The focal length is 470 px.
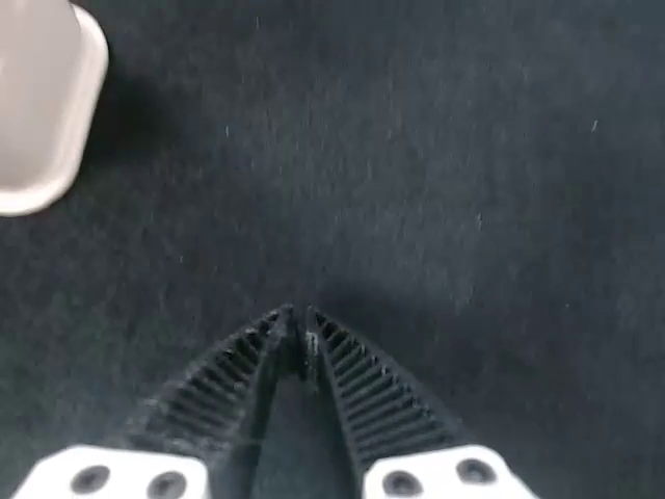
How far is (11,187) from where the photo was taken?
0.451 feet

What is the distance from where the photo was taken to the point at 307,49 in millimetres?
168

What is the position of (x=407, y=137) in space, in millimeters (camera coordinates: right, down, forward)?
(23, -40, 168)

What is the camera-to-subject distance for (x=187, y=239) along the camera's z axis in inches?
5.74

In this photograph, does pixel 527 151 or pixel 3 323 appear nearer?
pixel 3 323

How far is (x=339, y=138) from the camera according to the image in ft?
0.54

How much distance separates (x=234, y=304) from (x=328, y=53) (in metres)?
0.10

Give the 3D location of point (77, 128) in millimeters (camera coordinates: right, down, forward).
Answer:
(-83, -38, 146)

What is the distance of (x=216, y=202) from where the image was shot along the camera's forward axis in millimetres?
151

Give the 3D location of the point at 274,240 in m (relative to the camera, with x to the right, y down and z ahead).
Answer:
(-0.022, -0.003, 0.151)

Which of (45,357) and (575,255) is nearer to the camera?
(45,357)

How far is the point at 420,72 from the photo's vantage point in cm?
17.5

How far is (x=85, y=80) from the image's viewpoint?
0.15 m

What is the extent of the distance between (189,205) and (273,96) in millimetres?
48

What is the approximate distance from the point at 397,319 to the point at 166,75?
11.1 cm

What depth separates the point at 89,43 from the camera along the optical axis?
5.93 inches

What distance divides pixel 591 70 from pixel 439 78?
0.07 meters

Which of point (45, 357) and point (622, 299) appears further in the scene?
point (622, 299)

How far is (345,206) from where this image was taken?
0.16 meters

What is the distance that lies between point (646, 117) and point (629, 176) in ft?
0.10

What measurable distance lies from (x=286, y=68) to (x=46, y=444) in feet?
0.45
